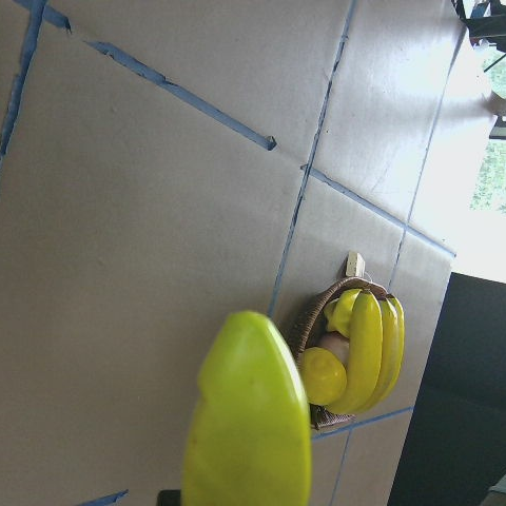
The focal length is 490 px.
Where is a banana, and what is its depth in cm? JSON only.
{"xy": [364, 361], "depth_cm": 64.7}
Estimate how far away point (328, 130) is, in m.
0.65
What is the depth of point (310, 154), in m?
0.63
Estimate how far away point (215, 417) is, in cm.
23.1
